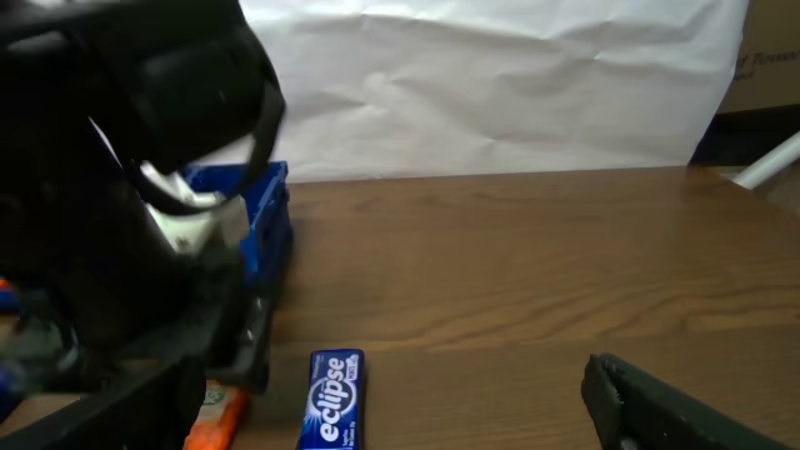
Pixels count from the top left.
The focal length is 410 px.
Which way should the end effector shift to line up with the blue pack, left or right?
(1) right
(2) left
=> (2) left
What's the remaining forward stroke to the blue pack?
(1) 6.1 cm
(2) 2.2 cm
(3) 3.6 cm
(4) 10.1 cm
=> (4) 10.1 cm
